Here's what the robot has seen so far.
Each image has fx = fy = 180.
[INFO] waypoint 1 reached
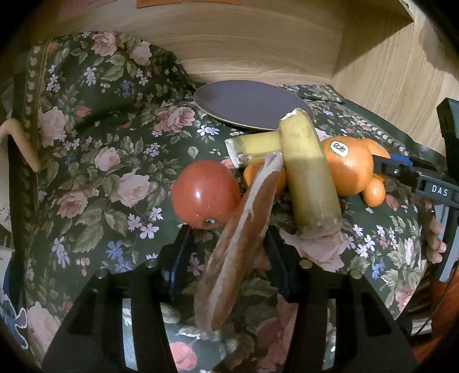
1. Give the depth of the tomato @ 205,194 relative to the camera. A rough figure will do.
about 0.11 meters
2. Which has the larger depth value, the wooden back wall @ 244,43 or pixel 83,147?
the wooden back wall @ 244,43
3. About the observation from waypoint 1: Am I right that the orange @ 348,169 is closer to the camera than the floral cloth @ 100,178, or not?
yes
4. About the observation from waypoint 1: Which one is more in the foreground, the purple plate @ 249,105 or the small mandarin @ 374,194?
the small mandarin
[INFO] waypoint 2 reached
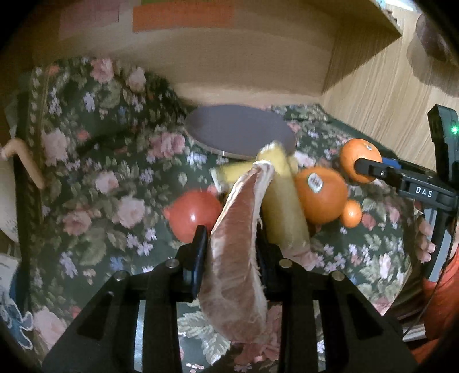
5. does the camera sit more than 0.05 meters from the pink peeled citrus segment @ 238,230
yes
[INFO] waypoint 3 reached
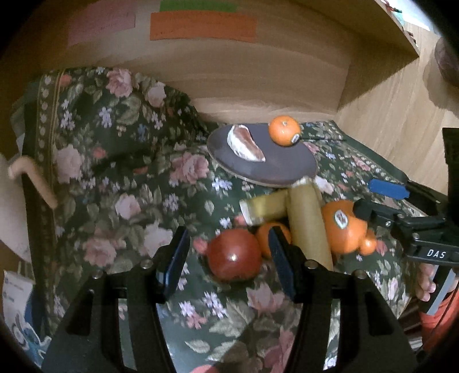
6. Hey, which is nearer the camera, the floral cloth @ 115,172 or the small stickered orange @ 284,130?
the floral cloth
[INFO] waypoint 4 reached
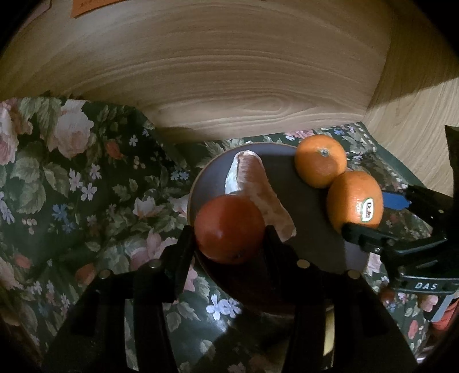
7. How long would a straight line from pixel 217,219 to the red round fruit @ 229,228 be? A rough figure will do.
about 0.01 meters
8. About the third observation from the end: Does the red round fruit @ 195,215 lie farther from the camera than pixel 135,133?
no
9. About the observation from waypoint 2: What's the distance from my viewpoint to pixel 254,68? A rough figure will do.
about 0.35 meters
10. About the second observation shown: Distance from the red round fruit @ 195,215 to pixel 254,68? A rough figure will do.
about 0.38 meters
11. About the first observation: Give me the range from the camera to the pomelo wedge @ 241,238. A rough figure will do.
about 0.09 meters
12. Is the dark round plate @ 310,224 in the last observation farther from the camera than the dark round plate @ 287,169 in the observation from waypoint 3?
no
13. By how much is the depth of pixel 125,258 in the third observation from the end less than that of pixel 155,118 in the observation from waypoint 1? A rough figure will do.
0.10 meters
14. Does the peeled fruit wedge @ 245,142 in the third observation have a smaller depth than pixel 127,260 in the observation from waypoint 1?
no
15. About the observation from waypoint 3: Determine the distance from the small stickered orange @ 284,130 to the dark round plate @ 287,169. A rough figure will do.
about 0.08 meters
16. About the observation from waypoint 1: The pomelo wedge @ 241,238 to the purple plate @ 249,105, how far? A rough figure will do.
about 0.24 meters
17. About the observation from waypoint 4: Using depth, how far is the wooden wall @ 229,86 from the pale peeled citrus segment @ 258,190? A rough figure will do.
about 0.13 meters
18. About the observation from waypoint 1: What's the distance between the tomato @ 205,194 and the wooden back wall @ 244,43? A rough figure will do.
about 0.36 meters
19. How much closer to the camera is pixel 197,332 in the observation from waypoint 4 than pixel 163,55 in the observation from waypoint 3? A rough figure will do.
0.15 meters
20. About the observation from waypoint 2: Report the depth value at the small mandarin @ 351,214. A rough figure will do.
about 0.16 meters
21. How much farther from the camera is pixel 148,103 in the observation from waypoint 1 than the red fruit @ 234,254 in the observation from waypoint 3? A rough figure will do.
0.11 meters
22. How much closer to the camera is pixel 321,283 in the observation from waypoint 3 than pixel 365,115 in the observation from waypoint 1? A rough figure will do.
0.27 meters
